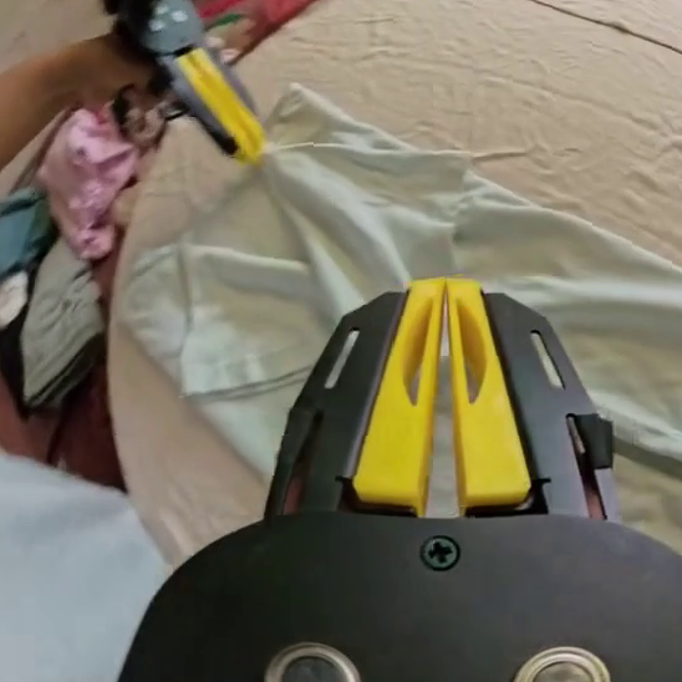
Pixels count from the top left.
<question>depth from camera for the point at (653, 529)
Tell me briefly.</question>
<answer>That's 0.13m.</answer>
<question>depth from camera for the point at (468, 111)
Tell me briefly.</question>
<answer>That's 0.25m.</answer>
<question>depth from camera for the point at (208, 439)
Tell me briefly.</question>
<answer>That's 0.27m.</answer>
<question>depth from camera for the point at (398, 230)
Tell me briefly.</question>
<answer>That's 0.24m.</answer>
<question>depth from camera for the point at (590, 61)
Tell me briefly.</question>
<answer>That's 0.21m.</answer>
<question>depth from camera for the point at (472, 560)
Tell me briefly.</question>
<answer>That's 0.05m.</answer>
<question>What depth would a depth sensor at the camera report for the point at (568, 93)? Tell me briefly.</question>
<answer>Looks like 0.22m.</answer>
